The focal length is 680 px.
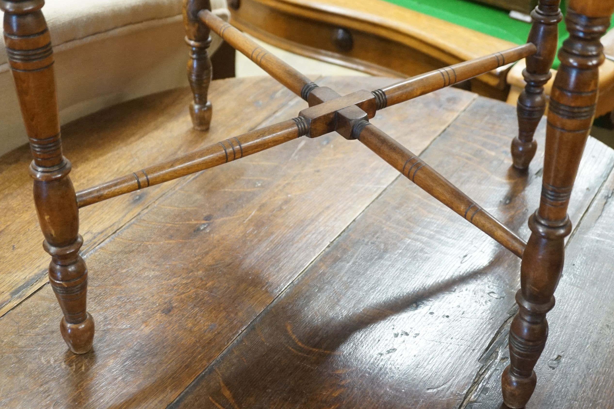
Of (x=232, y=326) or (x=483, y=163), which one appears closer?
(x=232, y=326)

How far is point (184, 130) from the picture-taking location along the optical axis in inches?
44.0

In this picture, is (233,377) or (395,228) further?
(395,228)

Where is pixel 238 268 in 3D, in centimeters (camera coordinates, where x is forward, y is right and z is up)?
(86, -9, -8)

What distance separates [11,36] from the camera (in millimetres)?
563

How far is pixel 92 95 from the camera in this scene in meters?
1.13

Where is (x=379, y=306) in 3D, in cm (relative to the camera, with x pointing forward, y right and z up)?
(80, 9, -12)

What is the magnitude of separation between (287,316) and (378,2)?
1115mm

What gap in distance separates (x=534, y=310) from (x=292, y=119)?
368 mm

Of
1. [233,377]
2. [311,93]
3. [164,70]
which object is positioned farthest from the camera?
[164,70]

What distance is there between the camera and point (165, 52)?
120 cm

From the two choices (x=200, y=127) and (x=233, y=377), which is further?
(x=200, y=127)

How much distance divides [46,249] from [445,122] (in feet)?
2.30

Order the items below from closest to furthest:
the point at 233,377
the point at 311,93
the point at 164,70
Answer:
the point at 233,377, the point at 311,93, the point at 164,70

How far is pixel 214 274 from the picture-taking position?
2.78 ft

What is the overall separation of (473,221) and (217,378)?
316mm

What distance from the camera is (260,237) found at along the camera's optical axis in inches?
35.8

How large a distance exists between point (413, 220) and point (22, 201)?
542 millimetres

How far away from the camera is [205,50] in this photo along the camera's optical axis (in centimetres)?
106

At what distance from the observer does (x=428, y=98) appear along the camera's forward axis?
120cm

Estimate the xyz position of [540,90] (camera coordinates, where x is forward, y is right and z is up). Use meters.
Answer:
(0.95, 0.33, 0.16)

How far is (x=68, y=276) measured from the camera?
2.25 ft

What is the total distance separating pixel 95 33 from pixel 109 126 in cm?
15
